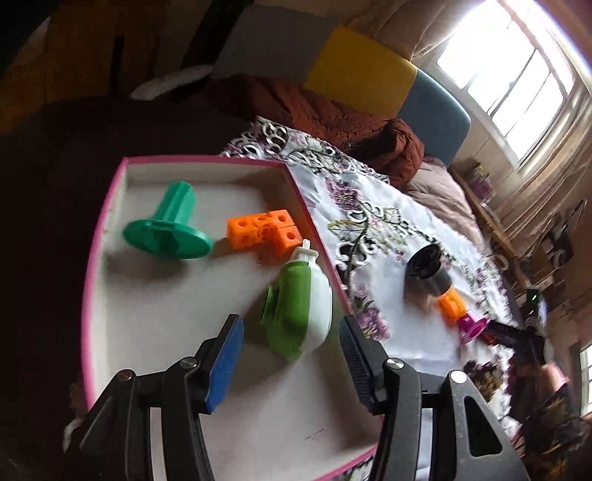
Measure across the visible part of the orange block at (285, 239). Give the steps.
Actual size ~ 2.7 cm
Edge pixels: (273, 244), (301, 234)
Size in the image = sqrt((301 - 273)**2 + (244 - 234)**2) = 30 px
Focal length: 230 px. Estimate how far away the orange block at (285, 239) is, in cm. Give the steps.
Depth = focal length * actual size / size in the image = 230 * 2.7 / 30 = 20.7 cm
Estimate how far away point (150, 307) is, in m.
0.145
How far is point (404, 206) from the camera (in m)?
0.404
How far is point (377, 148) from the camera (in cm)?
58.5
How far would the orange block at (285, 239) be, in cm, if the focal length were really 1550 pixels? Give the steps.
Depth = focal length * actual size / size in the image = 1550 * 2.7 / 30 = 139.5 cm
